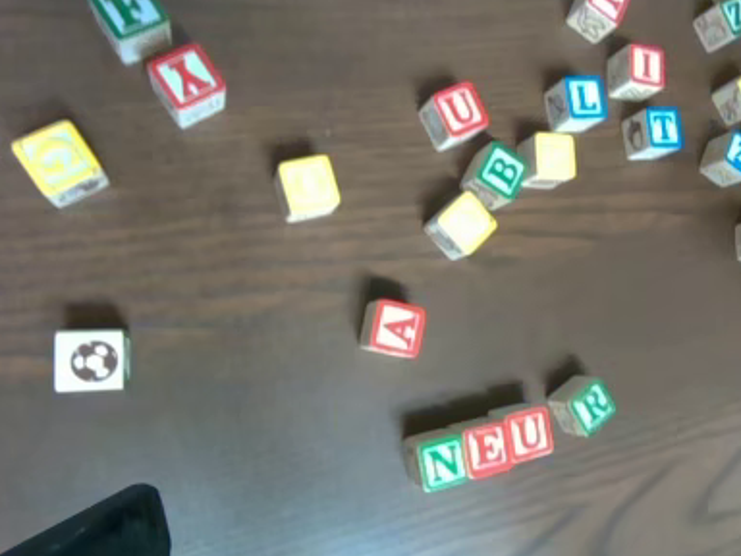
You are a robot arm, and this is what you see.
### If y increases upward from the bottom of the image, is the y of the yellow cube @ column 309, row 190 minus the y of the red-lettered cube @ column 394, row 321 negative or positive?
Positive

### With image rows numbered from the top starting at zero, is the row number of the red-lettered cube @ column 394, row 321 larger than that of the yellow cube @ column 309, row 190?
Yes

